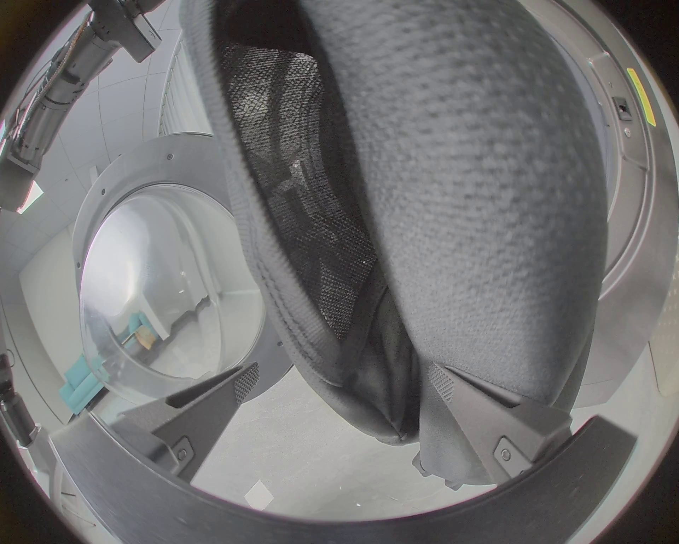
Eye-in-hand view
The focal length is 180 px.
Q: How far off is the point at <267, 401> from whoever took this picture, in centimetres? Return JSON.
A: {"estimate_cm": 53.3}
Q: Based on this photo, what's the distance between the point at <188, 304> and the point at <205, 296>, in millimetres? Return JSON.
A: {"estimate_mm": 30}
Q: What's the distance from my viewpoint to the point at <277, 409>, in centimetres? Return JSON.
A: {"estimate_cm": 49.2}
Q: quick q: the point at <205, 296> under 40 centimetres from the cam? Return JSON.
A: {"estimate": true}
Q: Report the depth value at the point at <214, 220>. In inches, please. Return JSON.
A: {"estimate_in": 8.0}
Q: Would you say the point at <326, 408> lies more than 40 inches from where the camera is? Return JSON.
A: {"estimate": false}
